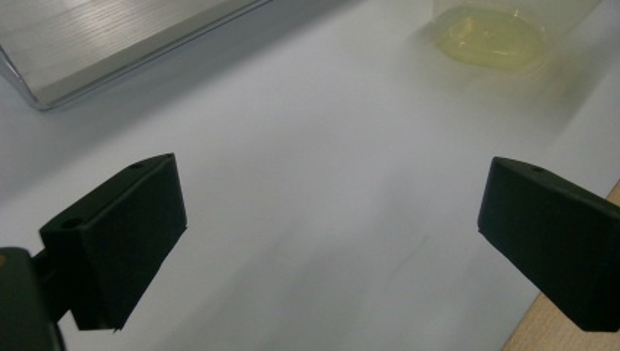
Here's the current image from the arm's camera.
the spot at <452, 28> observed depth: 22.3cm
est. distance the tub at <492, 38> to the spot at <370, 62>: 9.0cm
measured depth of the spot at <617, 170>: 16.0cm
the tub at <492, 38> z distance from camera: 21.7cm
